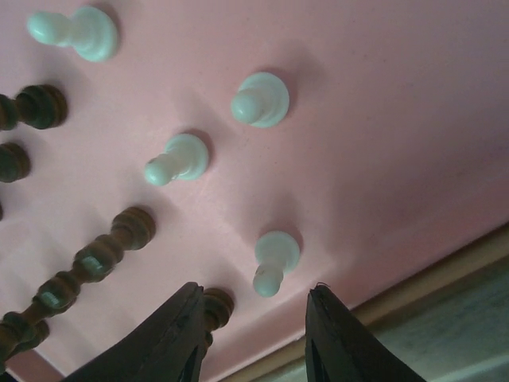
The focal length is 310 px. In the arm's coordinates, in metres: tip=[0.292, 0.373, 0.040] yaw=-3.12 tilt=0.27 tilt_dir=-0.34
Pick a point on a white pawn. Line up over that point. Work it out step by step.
White pawn: at (91, 32)
Spot straight below the gripper: (258, 300)
Offset right in the picture ≈ -0.054 m
Offset up in the picture ≈ 0.077 m
Picture right, in the arm's axes = (cos(yaw), sin(yaw)) = (cos(-3.12), sin(-3.12)) = (-1.000, -0.022)
Picture up, in the arm's axes = (-sin(yaw), cos(yaw)) = (0.022, -1.000)
Move = offset right × picture right + offset up × picture up = -0.054 × (-1.000, -0.022) + 0.077 × (0.022, -1.000) = (0.056, -0.076) m
New position = tip + move = (0.292, 0.373) + (0.056, -0.076) = (0.348, 0.297) m
Length of the move = √(0.056² + (-0.076)²) = 0.094 m
Already lined up (within 0.02 m)? 0.094 ≥ 0.02, so no
